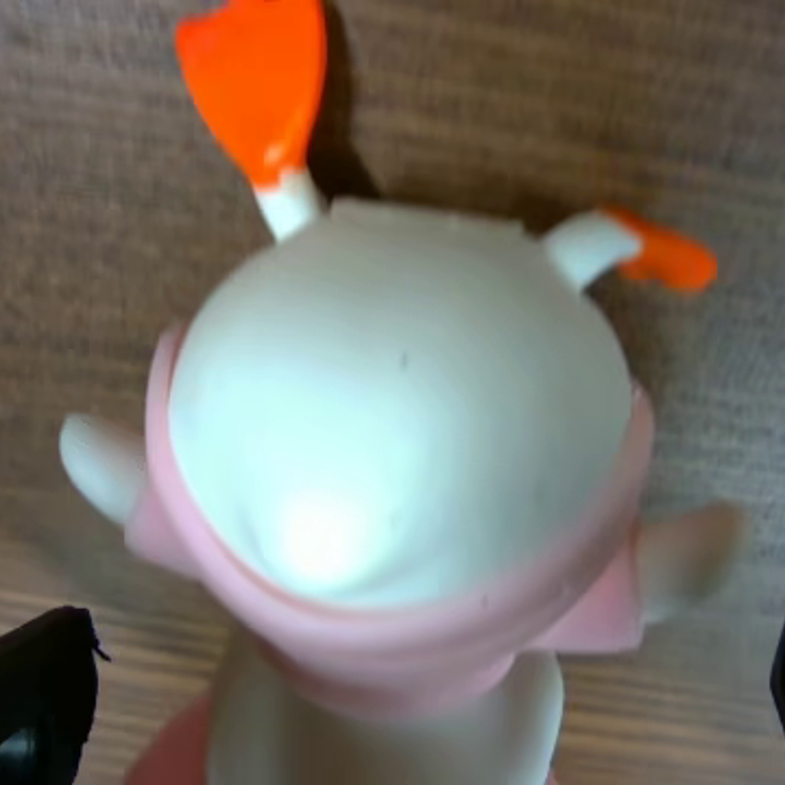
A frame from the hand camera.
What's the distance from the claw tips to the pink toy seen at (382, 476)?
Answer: 4.8 cm
